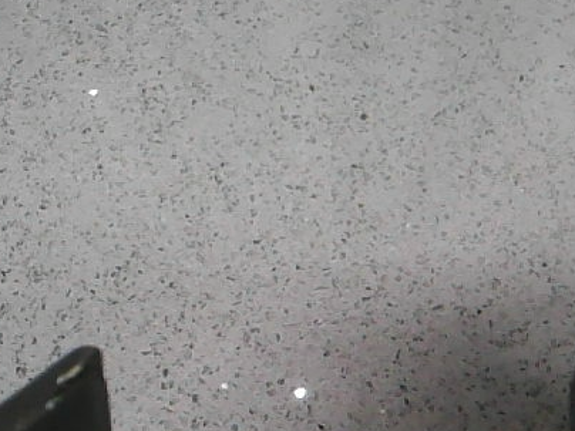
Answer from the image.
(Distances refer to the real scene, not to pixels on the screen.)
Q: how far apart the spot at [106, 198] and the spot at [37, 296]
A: ~5 centimeters
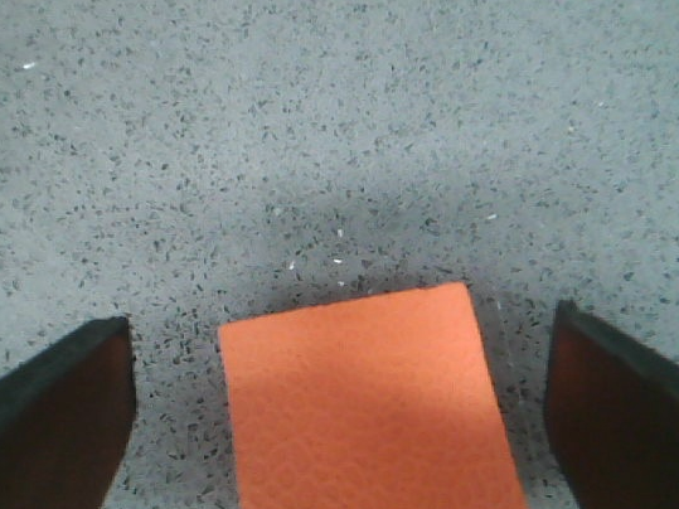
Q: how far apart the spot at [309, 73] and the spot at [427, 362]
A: ~13 centimeters
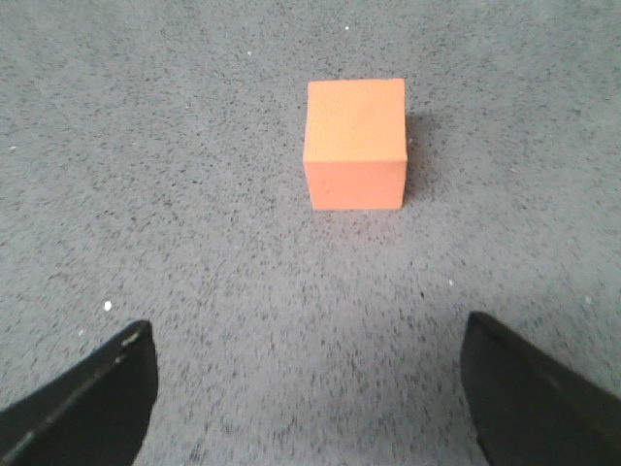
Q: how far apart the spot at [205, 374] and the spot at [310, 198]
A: ~13 centimeters
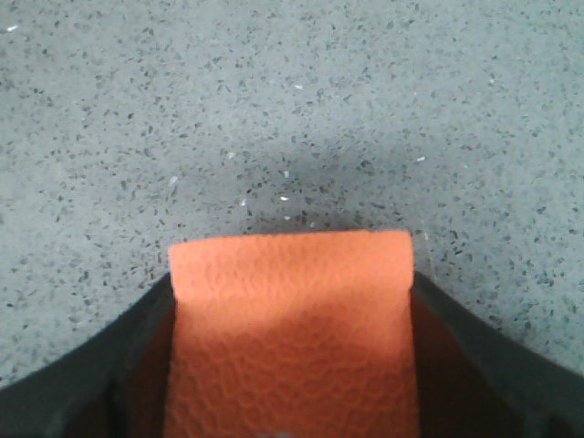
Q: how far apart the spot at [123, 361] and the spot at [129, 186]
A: ~10 centimeters
